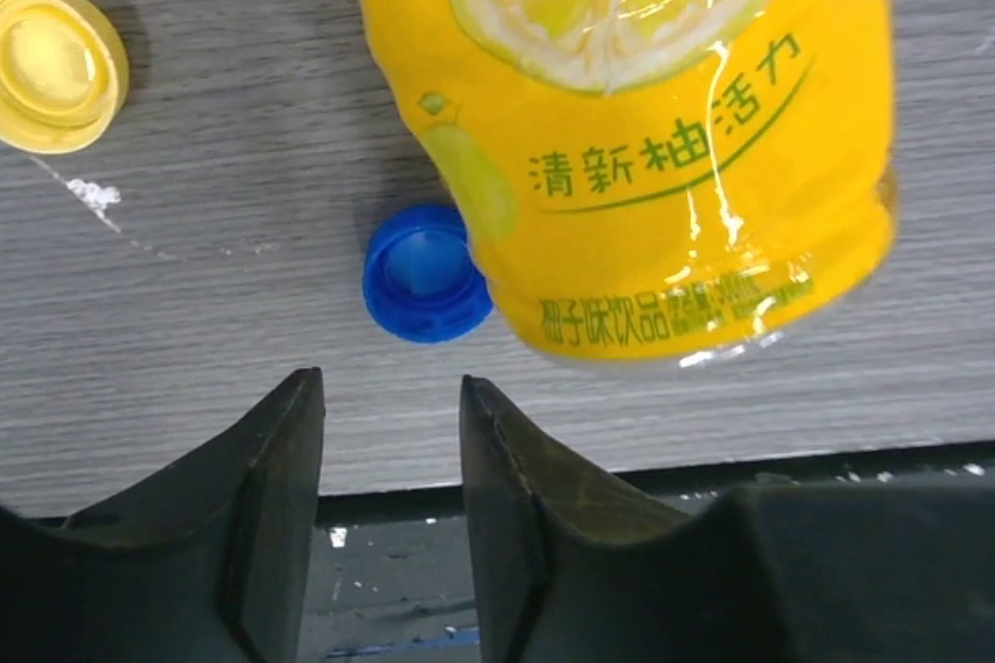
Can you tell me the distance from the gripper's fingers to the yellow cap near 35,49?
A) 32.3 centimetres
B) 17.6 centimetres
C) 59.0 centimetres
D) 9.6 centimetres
D) 9.6 centimetres
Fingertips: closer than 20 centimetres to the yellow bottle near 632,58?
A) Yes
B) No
A) Yes
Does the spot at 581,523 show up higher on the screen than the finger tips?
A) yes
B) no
B) no
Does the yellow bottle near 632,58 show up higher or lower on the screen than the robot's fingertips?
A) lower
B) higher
B) higher
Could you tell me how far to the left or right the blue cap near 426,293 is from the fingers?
1.0 centimetres to the right
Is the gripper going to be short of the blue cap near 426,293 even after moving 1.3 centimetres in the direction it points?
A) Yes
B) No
A) Yes
